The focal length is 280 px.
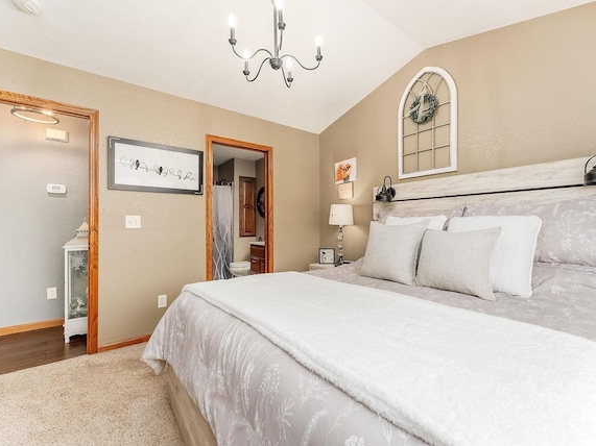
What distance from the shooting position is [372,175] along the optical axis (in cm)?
327

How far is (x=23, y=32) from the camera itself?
216cm

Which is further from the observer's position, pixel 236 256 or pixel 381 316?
pixel 236 256

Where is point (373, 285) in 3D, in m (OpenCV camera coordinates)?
(0.47, 0.38, 1.72)

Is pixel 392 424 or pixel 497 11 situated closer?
pixel 392 424

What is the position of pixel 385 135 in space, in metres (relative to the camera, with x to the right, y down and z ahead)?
(0.99, -0.97, 3.12)

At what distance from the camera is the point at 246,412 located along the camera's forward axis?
891 millimetres

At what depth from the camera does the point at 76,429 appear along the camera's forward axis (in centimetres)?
159

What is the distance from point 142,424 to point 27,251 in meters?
2.69

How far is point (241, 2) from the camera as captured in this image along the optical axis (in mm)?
2116

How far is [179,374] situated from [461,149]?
2.69m

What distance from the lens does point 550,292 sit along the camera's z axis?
1.30 metres

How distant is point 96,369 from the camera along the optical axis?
7.37 feet

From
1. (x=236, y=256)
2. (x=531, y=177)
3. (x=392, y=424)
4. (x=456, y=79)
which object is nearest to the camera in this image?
(x=392, y=424)

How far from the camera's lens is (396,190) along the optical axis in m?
2.95

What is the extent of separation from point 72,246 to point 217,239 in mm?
2277

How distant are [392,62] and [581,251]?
93.4 inches

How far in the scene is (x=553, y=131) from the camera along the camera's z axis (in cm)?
193

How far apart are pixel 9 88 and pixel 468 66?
12.1 feet

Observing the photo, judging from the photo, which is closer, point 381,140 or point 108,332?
point 108,332

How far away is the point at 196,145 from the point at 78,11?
1280 mm

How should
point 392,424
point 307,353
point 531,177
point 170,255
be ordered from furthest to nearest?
point 170,255 → point 531,177 → point 307,353 → point 392,424

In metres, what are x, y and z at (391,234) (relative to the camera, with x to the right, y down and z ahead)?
(0.64, 0.08, 1.87)
